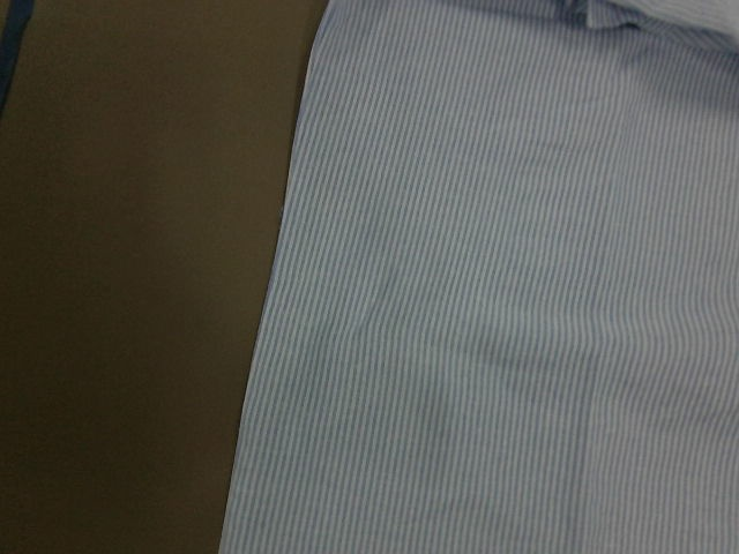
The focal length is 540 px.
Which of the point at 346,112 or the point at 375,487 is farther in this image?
the point at 346,112

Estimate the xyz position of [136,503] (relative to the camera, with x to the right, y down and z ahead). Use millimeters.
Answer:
(-83, 80, 191)

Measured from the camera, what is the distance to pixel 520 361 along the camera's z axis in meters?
0.20

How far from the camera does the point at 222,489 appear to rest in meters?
0.19

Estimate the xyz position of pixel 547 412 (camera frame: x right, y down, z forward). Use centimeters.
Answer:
(6.6, 4.9, 19.9)

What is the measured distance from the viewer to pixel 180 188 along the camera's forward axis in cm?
20.9

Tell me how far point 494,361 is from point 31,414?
17.1 cm

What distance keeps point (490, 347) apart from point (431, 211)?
0.188 ft

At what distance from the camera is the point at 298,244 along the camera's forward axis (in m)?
0.21

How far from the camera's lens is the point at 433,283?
0.675 ft

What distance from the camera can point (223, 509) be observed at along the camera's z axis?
19.2 cm

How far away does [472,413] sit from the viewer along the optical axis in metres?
0.20

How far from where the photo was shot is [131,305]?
20.1cm

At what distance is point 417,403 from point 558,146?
116 mm

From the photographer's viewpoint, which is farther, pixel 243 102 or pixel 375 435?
pixel 243 102

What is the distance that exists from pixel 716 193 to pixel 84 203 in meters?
0.25

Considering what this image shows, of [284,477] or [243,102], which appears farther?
[243,102]

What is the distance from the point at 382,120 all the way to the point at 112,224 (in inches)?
4.43

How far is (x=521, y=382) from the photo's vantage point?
201mm

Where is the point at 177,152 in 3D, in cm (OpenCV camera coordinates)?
(-7.6, -5.0, 21.1)

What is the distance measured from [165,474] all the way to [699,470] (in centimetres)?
19.5
